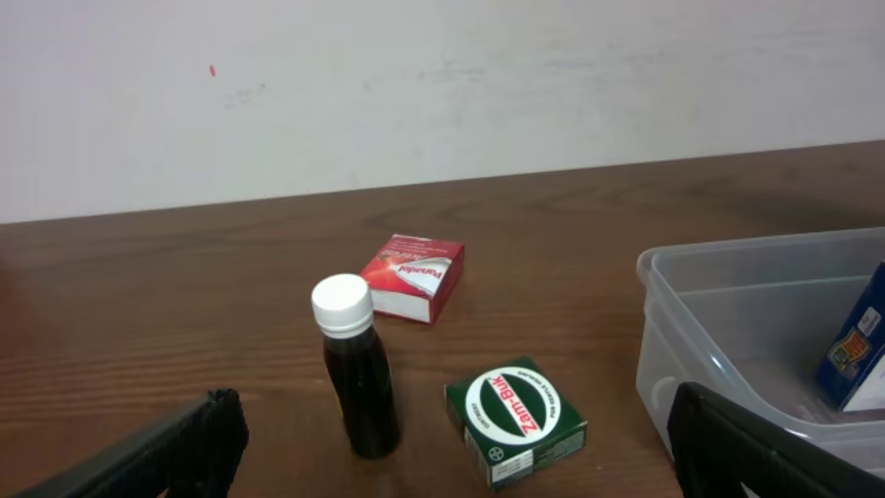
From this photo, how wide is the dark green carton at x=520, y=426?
Approximately 6.1 centimeters.
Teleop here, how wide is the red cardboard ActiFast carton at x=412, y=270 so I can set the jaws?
Best guess: 7.6 centimeters.
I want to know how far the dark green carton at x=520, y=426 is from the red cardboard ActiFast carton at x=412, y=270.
Roughly 16.6 centimeters.
